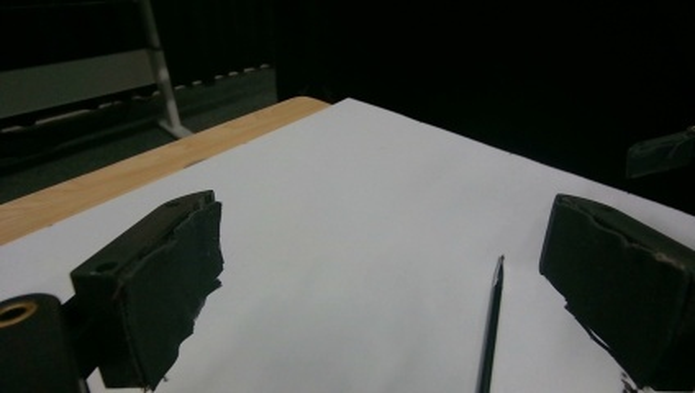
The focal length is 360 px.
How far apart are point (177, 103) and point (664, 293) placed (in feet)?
7.292

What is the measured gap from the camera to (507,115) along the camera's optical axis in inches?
32.97

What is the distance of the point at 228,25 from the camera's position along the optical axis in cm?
216.3

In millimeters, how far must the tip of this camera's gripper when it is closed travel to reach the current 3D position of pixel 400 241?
192

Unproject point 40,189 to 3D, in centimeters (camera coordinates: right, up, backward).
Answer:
(-115.5, 2.9, -132.6)

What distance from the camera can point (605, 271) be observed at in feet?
0.239

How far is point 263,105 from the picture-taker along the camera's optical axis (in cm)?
201.6

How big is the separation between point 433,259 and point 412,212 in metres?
0.060

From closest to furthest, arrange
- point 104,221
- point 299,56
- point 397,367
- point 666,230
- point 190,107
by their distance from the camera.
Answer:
1. point 397,367
2. point 104,221
3. point 666,230
4. point 299,56
5. point 190,107

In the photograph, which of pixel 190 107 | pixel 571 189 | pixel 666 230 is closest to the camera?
pixel 666 230

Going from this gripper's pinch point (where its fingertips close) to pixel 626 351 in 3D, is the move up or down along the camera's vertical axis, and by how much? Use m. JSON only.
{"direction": "down", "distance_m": 0.023}

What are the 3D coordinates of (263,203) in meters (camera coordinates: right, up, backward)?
(-0.078, -0.006, -0.329)

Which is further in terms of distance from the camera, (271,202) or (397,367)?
(271,202)

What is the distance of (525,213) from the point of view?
34.0 centimetres

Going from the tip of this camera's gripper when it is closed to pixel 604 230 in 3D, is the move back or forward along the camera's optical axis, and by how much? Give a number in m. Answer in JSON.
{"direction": "back", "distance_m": 0.040}

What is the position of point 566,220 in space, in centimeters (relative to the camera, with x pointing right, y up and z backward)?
(5.1, -0.5, -8.3)

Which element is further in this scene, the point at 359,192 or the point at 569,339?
the point at 359,192

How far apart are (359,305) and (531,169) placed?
28.0cm

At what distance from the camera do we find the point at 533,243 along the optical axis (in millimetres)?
307

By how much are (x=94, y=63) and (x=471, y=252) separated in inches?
64.21

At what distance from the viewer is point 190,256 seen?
0.079 meters

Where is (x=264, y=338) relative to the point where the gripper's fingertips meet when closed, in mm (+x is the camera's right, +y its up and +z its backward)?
(-62, -81, -109)

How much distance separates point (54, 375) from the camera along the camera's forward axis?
0.046 metres

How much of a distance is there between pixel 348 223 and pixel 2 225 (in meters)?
0.311

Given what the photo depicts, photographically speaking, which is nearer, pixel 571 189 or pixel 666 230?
pixel 666 230

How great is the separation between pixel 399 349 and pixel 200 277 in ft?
0.567

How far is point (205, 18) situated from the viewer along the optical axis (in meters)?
2.037
